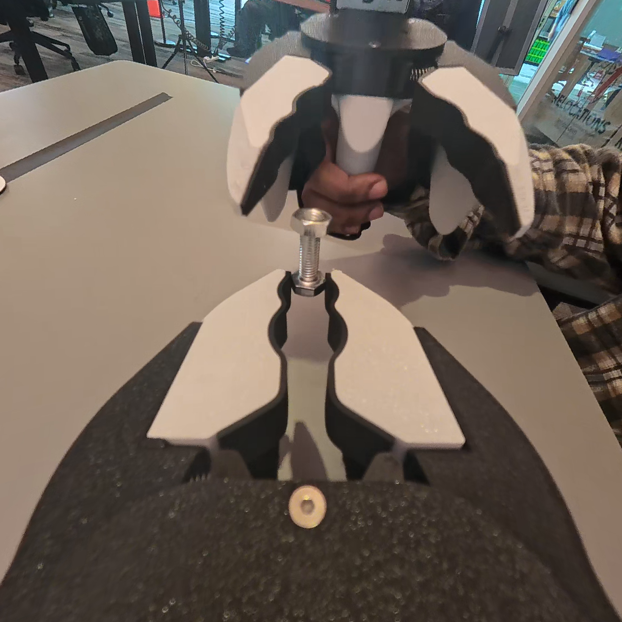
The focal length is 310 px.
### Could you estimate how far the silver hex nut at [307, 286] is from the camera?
Roughly 12.4 centimetres.

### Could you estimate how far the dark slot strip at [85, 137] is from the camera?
Roughly 38.6 centimetres.

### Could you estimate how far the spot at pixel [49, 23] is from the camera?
Roughly 314.9 centimetres.

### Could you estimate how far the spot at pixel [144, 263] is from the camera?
Roughly 26.7 centimetres.

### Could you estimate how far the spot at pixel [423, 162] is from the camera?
Roughly 16.2 centimetres.

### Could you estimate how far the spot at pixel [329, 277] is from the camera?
Roughly 12.0 centimetres.

